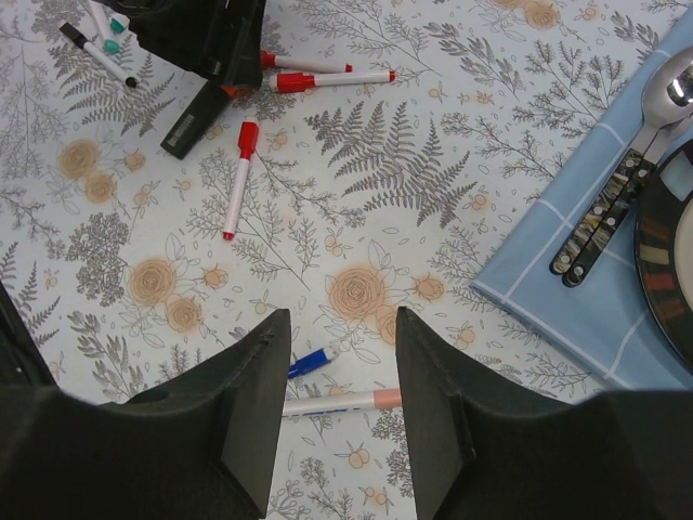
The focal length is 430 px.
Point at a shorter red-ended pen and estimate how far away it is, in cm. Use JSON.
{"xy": [292, 81], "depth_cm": 37.4}
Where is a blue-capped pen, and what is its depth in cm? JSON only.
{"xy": [323, 356], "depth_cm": 31.0}
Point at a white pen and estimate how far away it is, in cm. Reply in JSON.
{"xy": [78, 38], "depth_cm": 41.6}
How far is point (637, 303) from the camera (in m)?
0.302
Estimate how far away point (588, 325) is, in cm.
29.9
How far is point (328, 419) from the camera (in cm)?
31.1
